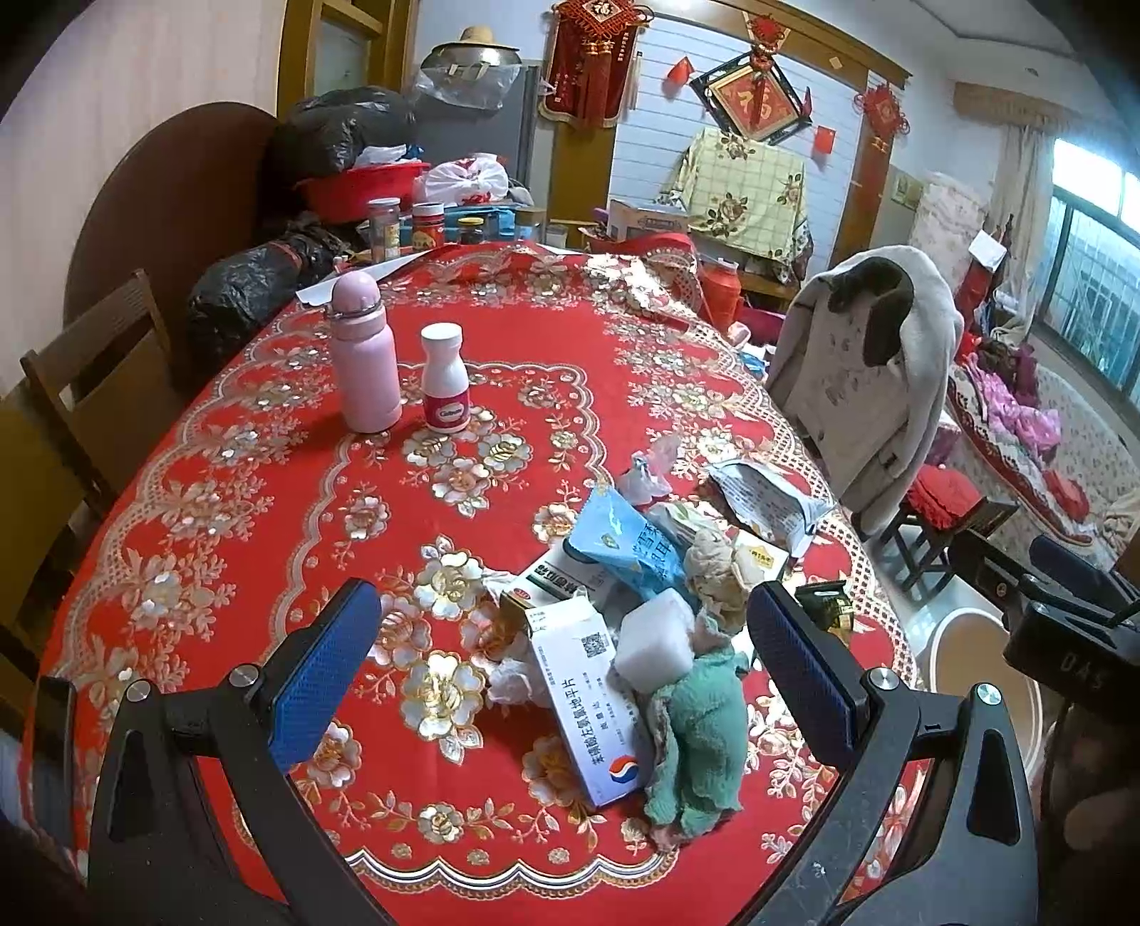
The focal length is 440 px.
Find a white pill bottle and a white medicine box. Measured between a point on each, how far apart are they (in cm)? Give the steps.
White pill bottle: at (446, 378), depth ≈ 41.3 cm
White medicine box: at (585, 699), depth ≈ 21.7 cm
Offset across the image ≈ 24.8 cm
Depth offset = 41.3 − 21.7 = 19.6 cm
Straight-line distance = √(offset across the image² + depth offset²) = √(24.8² + 19.6²) = 31.6 cm
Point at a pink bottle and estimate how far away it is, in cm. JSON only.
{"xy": [364, 357], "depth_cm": 38.4}
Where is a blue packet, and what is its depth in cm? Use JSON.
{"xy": [628, 542], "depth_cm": 28.2}
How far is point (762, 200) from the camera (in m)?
2.287
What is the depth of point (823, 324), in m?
0.941
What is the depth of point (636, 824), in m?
0.194
